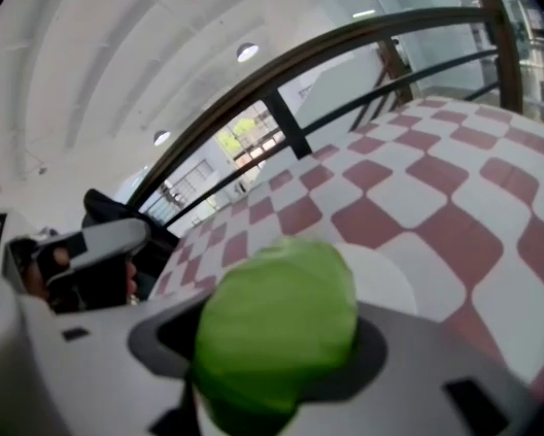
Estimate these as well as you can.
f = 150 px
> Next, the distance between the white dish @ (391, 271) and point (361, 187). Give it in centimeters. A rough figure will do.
15 cm
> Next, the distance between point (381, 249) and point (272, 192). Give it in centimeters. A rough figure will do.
28 cm
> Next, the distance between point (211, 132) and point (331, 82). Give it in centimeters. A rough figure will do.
183 cm
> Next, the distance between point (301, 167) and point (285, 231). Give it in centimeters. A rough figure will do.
21 cm
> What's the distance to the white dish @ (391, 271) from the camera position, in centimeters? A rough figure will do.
12 cm
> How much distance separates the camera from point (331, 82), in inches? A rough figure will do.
56 in
